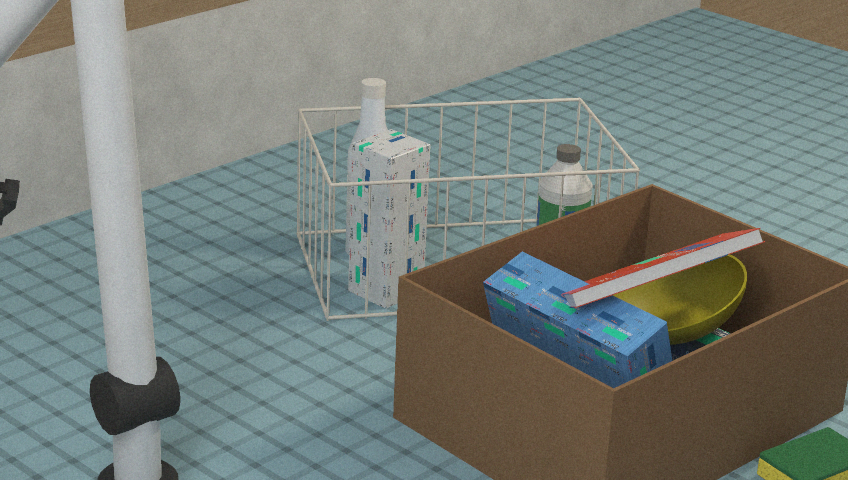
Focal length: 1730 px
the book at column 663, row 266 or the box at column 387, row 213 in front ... book
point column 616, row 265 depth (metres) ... 2.05
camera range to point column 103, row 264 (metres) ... 1.58
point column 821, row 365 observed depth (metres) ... 1.85
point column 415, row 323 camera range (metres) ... 1.80
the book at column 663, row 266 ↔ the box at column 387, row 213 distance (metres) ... 0.40
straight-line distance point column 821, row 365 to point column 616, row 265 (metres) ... 0.30
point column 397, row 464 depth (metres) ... 1.79
